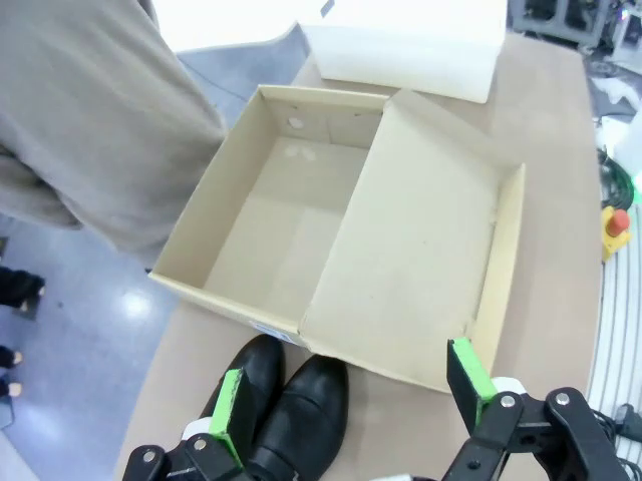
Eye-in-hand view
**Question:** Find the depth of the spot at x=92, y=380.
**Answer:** About 57.1 inches.

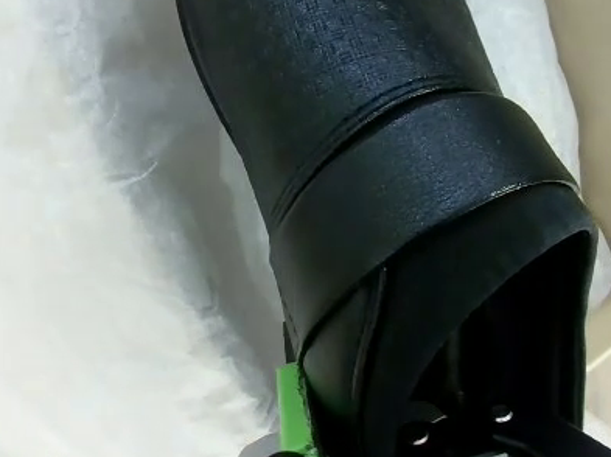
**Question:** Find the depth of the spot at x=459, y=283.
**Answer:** About 3.8 inches.

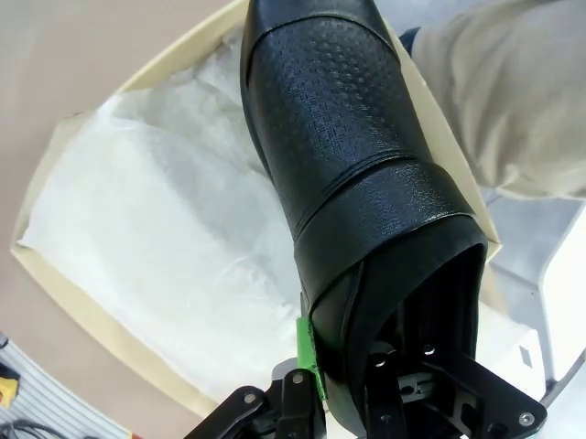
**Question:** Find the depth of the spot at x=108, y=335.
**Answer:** About 13.4 inches.

